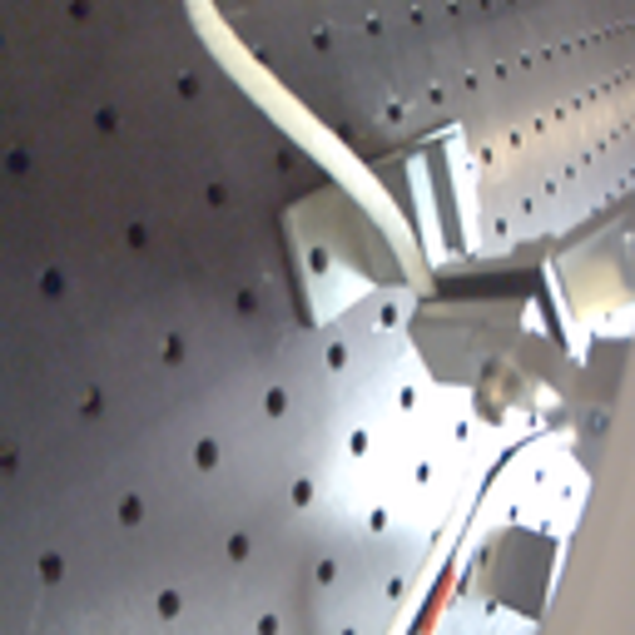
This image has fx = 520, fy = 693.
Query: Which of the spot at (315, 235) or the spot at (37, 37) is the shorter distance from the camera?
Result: The spot at (37, 37).
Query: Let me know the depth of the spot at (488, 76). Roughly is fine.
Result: Looks like 21 centimetres.
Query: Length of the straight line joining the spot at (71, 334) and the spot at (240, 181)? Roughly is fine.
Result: I get 6 centimetres.
